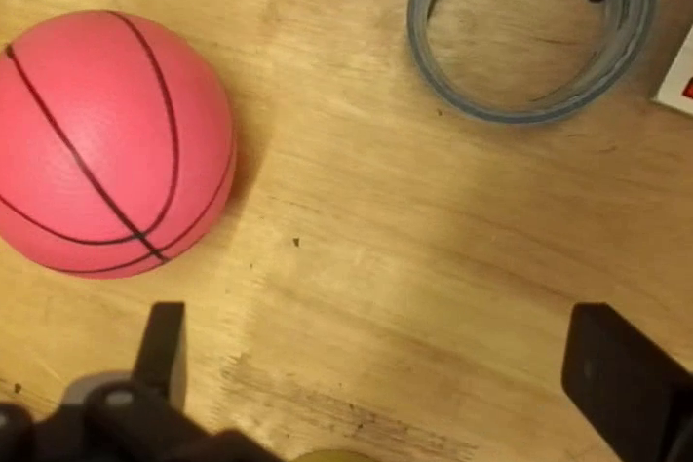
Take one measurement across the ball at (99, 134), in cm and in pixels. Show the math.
Actual size ~ 11.0 cm
Endpoints: (99, 10), (99, 278)
Apparent size = 278 - 10 = 268 px
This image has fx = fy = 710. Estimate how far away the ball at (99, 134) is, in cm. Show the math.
Distance from the camera = focal length * actual size / apparent size = 710 * 11.0 / 268 = 29.1 cm
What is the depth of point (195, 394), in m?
0.400
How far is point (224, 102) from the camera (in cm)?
30.6
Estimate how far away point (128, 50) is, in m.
0.277
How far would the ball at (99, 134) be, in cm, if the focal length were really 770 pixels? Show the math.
Distance from the camera = focal length * actual size / apparent size = 770 * 11.0 / 268 = 31.6 cm
